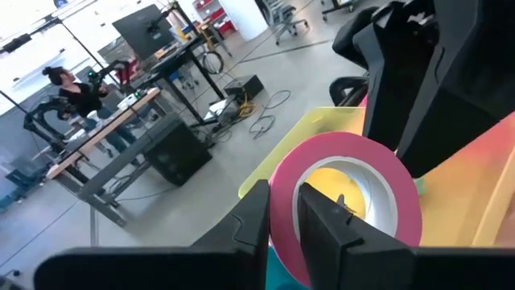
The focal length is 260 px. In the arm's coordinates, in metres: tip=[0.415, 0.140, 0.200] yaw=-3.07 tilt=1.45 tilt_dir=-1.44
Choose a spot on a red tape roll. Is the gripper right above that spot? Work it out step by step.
Red tape roll: pixel (342, 151)
Where the gripper would land: (283, 193)
Offset right in the picture ≈ 0.028 m
Offset up in the picture ≈ 0.005 m
Picture right, in the arm's axes = (cos(yaw), sin(yaw)) = (cos(-3.07), sin(-3.07)) = (-0.997, -0.072)
Picture up, in the arm's axes = (-sin(yaw), cos(yaw)) = (0.072, -0.997)
Move = offset right * picture right + offset up * picture up = 0.028 * (-0.997, -0.072) + 0.005 * (0.072, -0.997) = (-0.028, -0.007) m
Goal = tip + move = (0.415, 0.140) + (-0.028, -0.007) = (0.387, 0.133) m
Distance to move = sqrt((-0.028)^2 + (-0.007)^2) = 0.029 m
Lined up (within 0.02 m)? 0.029 >= 0.02, so no
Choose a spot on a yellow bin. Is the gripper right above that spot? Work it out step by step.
Yellow bin: pixel (465, 200)
Where the gripper would land: (283, 193)
Offset right in the picture ≈ 0.122 m
Offset up in the picture ≈ 0.101 m, after correcting for the viewing angle (in raw pixels, the point is below the landing spot)
Picture right, in the arm's axes = (cos(yaw), sin(yaw)) = (cos(-3.07), sin(-3.07)) = (-0.997, -0.072)
Picture up, in the arm's axes = (-sin(yaw), cos(yaw)) = (0.072, -0.997)
Move = offset right * picture right + offset up * picture up = 0.122 * (-0.997, -0.072) + 0.101 * (0.072, -0.997) = (-0.114, -0.109) m
Goal = tip + move = (0.415, 0.140) + (-0.114, -0.109) = (0.301, 0.031) m
Distance to move = sqrt((-0.114)^2 + (-0.109)^2) = 0.158 m
Lined up (within 0.02 m)? 0.158 >= 0.02, so no
